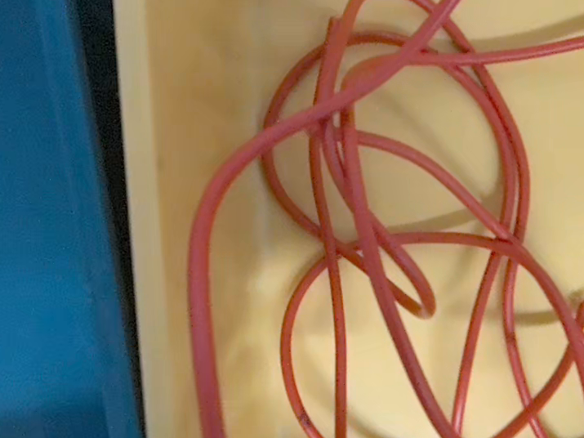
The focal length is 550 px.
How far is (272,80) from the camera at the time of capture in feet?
0.527

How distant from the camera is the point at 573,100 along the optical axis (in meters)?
0.154

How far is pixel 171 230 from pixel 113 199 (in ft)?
0.041

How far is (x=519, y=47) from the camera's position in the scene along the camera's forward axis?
0.509 ft

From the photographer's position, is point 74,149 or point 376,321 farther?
point 376,321

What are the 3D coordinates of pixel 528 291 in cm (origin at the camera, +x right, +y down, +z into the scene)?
(7.1, 2.0, 15.6)

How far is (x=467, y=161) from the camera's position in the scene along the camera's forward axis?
6.18 inches

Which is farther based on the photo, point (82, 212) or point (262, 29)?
point (262, 29)

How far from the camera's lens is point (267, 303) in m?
0.161

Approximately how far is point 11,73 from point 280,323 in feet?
0.334

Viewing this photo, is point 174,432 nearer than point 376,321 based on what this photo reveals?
Yes

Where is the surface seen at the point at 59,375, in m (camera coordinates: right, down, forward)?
(-0.069, 0.044, 0.170)

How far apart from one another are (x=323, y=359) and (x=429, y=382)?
1.29 inches

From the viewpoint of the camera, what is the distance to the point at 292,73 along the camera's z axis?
15.9cm

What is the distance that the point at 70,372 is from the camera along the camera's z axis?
0.555ft

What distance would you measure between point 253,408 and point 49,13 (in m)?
0.104

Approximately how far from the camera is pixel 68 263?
16.9 cm

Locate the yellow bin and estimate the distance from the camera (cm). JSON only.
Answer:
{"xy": [143, 207], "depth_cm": 10.4}
